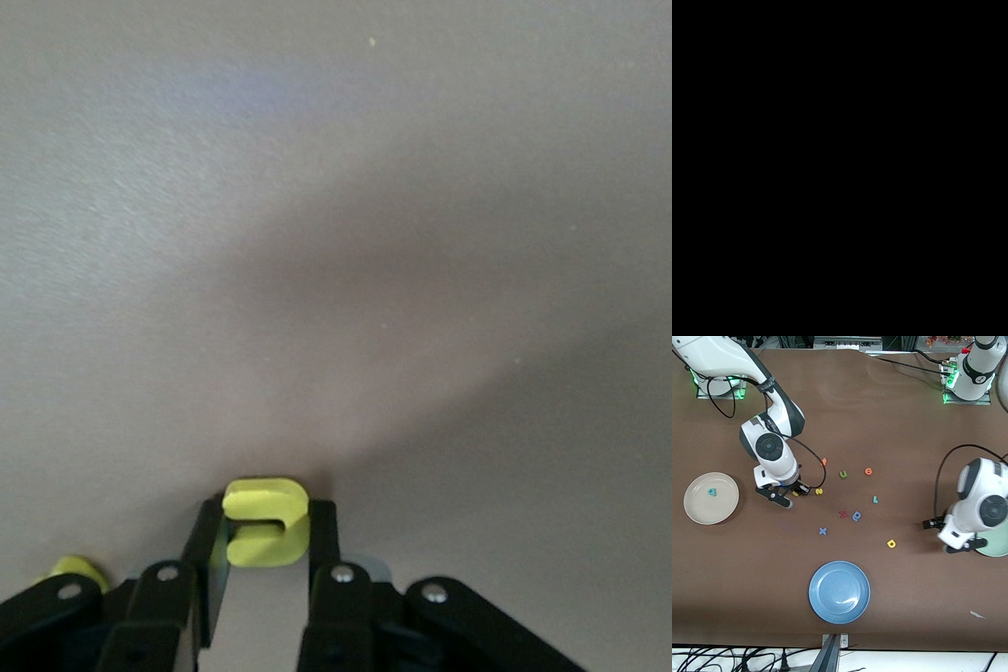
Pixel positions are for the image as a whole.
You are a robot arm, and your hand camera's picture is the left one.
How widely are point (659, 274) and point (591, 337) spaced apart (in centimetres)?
2.4

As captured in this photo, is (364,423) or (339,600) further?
(364,423)

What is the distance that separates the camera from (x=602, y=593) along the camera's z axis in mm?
168

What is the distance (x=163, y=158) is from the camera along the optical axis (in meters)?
0.14

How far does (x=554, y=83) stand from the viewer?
139 mm

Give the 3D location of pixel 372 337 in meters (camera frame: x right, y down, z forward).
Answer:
(0.010, 0.001, 0.151)

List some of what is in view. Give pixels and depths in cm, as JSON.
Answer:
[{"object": "small yellow letter", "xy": [265, 522], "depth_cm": 15.6}]

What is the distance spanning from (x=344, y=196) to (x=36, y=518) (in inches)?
5.18

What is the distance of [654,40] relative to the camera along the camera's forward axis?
13.8cm

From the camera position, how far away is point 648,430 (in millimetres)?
158

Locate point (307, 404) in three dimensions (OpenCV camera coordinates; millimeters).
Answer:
(-8, 19, 154)

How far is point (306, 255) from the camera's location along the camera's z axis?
0.15 m

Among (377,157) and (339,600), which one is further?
(377,157)

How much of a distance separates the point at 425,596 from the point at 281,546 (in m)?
0.06

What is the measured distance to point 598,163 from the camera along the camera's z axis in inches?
5.65

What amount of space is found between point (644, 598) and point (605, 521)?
2.9 cm

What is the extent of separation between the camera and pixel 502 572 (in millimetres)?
166
